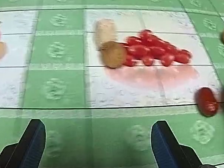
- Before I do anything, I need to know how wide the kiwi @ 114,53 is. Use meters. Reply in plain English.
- From the image, the width of the kiwi @ 114,53 is estimated at 0.025 meters.
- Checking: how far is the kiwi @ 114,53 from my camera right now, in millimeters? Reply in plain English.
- Measured from the camera, the kiwi @ 114,53 is 206 millimeters away.
